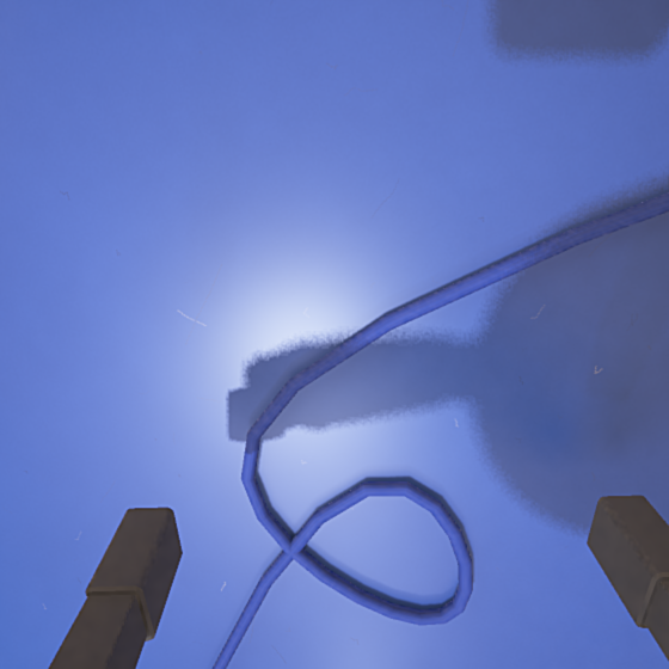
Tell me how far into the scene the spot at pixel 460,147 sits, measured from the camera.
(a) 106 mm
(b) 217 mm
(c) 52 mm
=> (a) 106 mm
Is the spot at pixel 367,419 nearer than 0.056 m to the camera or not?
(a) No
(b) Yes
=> (a) No
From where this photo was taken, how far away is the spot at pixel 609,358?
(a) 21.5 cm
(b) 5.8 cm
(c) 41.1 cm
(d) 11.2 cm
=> (d) 11.2 cm
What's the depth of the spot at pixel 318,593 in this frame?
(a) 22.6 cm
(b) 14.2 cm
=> (b) 14.2 cm
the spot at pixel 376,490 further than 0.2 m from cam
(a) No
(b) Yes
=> (a) No
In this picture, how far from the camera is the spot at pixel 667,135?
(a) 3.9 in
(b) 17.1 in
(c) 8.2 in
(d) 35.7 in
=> (a) 3.9 in
